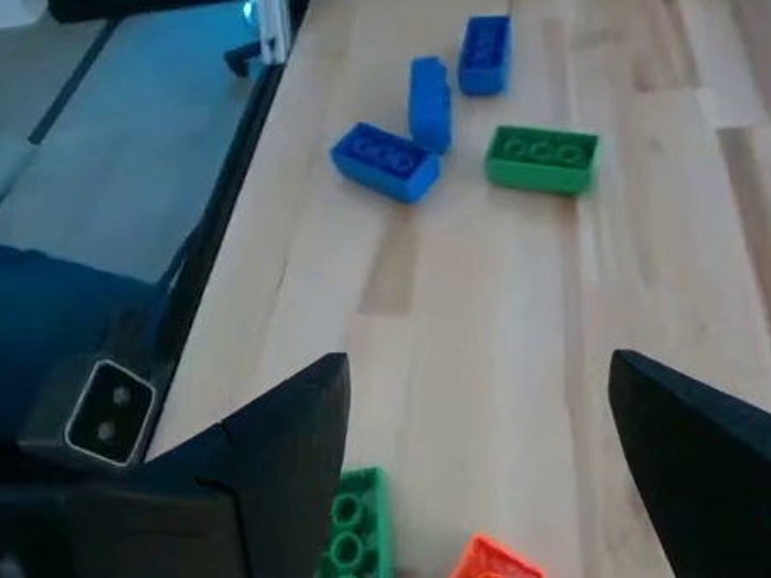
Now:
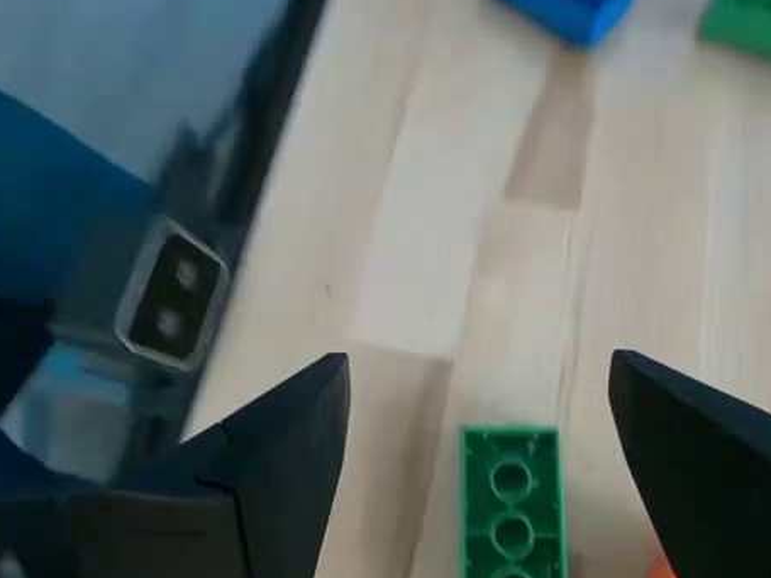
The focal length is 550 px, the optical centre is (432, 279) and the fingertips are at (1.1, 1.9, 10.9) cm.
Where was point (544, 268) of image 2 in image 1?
[386, 360]
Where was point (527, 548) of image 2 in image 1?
[356, 559]
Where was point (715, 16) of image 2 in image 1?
[493, 170]
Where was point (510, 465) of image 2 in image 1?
[346, 498]
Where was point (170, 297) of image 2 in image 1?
[109, 413]
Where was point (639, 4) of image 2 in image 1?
[447, 172]
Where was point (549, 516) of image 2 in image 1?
[372, 535]
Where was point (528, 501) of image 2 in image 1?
[357, 525]
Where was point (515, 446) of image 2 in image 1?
[351, 485]
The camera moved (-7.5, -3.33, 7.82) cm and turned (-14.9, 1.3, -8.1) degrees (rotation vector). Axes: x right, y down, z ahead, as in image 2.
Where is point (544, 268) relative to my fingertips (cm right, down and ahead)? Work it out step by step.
In image 1: (386, 360)
Lens distortion: small
Without the rotation = (386, 360) rotated by (14.9, -1.3, 8.1) degrees = (373, 208)
Shift in x = 373 − 544 = -171 px
Pixels from centre = 373 − 432 = -59 px
Depth = (focal length × move right − pixels from centre × move ahead) / shift = (550 × (-7.5) − (-59) × 7.82) / (-171) = (-4125 − (-461.38)) / (-171) = -3663.62 / (-171) = 21.4 cm
Right of the camera = (x − centre x) × depth / focal length = (544 − 432) × 21.4 / 550 = 4.4 cm
Down from the camera = (y − centre y) × depth / focal length = (268 − 279) × 21.4 / 550 = -0.4 cm
From the fingertips = (right, down, depth) − fingertips = (4.4, -0.4, 21.4) − (1.1, 1.9, 10.9) = (3.3, -2.3, 10.5) cm
Is that point where the fingertips would close? no
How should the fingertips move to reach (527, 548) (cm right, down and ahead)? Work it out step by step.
In image 1: (356, 559)
Lens distortion: small
Without the rotation = (356, 559) rotated by (14.9, -1.3, 8.1) degrees = (324, 385)
Shift in x = 324 − 527 = -203 px
Pixels from centre = 324 − 432 = -108 px
Depth = (focal length × move right − pixels from centre × move ahead) / shift = (550 × (-7.5) − (-108) × 7.82) / (-203) = (-4125 − (-844.56)) / (-203) = -3280.44 / (-203) = 16.2 cm
Right of the camera = (x − centre x) × depth / focal length = (527 − 432) × 16.2 / 550 = 2.8 cm
Down from the camera = (y − centre y) × depth / focal length = (548 − 279) × 16.2 / 550 = 7.9 cm
From the fingertips = (right, down, depth) − fingertips = (2.8, 7.9, 16.2) − (1.1, 1.9, 10.9) = (1.7, 6.0, 5.3) cm
Is that point where the fingertips would close? no
